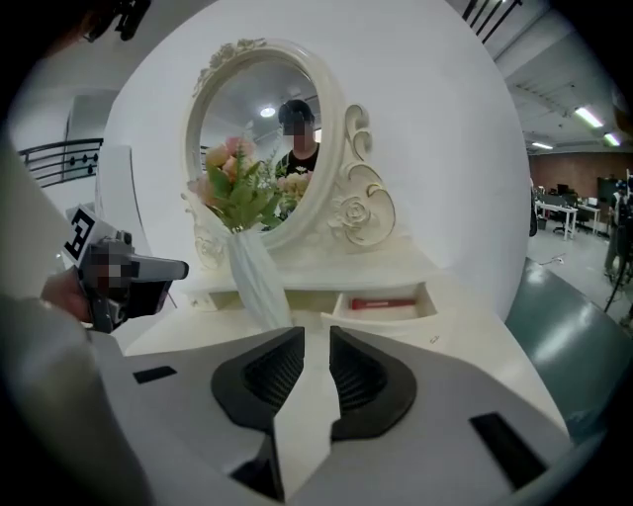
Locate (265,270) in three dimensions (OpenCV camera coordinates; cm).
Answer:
(-7.6, 2.6, 21.5)

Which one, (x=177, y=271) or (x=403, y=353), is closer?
(x=403, y=353)

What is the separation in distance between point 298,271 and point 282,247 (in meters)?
0.09

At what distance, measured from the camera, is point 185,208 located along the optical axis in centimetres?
43.7

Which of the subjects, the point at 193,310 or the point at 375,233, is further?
the point at 193,310

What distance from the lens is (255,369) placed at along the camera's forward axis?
2.26 inches

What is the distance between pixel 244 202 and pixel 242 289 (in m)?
0.13

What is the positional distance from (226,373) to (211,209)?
0.21 meters

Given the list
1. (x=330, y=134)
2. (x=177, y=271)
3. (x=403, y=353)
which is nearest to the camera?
(x=403, y=353)

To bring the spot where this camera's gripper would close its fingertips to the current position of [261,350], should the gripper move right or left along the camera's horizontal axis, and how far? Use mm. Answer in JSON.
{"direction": "left", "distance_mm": 22}

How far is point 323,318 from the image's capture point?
19.7cm

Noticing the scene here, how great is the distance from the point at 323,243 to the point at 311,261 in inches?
2.24

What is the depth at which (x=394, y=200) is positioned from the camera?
0.936ft

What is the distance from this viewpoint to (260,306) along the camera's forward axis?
215mm

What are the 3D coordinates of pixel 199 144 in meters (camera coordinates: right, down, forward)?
(-0.401, -0.372, 0.364)

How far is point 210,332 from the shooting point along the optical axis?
13.17 inches

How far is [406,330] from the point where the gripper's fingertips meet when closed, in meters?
0.12

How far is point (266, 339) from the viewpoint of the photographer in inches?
3.19

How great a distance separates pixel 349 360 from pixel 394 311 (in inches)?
7.89

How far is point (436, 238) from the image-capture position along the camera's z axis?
0.29 meters

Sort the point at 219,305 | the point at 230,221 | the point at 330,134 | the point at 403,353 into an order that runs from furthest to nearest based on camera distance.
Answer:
the point at 219,305 → the point at 330,134 → the point at 230,221 → the point at 403,353

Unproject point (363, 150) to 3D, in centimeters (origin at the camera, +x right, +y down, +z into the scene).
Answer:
(9.5, -20.8, 26.1)

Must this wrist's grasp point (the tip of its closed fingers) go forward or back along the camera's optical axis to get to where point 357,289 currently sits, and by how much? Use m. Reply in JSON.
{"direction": "forward", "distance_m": 0.122}

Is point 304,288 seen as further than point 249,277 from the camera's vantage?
Yes

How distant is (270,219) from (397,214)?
256mm

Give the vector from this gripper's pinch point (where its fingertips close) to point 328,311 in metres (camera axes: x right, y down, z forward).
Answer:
(0.033, 0.073, 0.200)

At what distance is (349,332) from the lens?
0.315 feet
